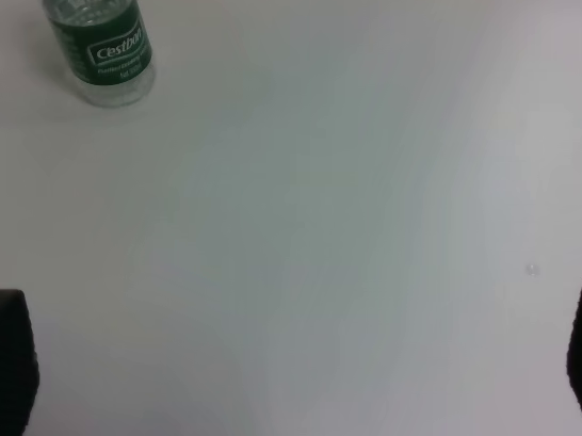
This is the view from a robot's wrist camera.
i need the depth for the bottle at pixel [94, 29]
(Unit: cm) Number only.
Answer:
40.7
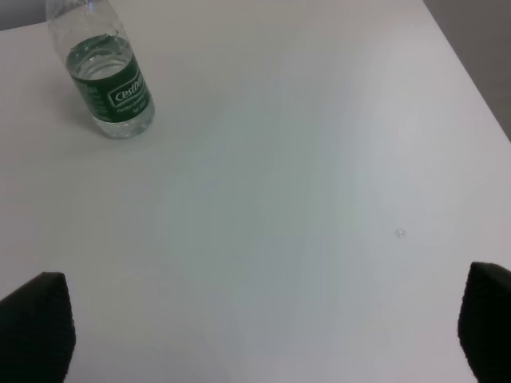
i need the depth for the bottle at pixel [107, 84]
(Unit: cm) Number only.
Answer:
41.8
